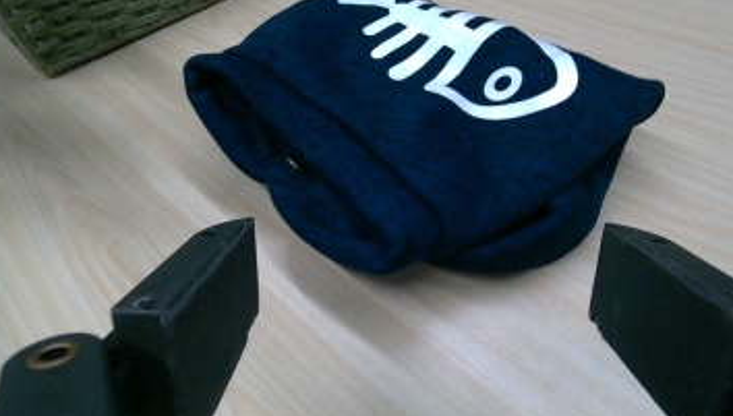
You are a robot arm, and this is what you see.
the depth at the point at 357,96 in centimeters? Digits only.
23.3

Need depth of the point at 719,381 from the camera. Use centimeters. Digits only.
6.2

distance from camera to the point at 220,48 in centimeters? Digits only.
35.2

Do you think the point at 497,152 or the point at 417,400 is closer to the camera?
point at 417,400

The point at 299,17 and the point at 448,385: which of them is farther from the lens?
point at 299,17

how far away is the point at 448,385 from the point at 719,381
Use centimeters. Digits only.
11.8

